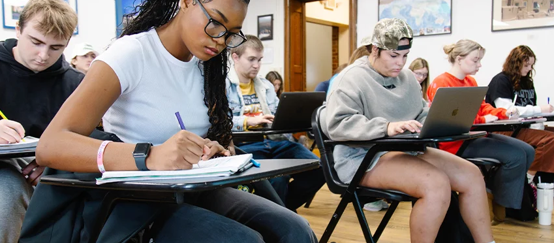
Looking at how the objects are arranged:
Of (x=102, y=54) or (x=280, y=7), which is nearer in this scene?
(x=102, y=54)

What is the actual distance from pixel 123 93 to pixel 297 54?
6541 millimetres

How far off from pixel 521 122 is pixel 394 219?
97 centimetres

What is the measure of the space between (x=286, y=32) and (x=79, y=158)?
6635 mm

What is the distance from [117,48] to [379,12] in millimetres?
5793

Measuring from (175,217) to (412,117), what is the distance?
1.54 m

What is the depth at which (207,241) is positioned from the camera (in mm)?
1008

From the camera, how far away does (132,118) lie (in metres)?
1.19

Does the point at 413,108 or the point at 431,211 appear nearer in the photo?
the point at 431,211

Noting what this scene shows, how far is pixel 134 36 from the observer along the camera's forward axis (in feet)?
3.94

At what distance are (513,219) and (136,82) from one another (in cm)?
299

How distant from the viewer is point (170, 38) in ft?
4.10

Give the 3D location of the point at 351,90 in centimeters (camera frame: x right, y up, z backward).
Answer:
(31, 13, -217)

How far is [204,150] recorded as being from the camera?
105 centimetres

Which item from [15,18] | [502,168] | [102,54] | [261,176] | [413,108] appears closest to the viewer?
[261,176]

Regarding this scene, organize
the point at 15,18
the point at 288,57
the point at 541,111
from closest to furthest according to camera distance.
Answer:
the point at 541,111 < the point at 15,18 < the point at 288,57

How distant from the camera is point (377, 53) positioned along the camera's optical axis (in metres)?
2.29

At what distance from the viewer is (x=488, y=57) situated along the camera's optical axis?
571 centimetres

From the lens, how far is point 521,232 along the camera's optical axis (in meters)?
3.04

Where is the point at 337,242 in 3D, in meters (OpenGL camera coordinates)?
(0.33, -0.66, -2.83)

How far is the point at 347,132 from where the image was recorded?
203 centimetres

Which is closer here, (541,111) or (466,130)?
(466,130)

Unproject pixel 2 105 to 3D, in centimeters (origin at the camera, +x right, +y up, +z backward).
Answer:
(-92, 5, -174)
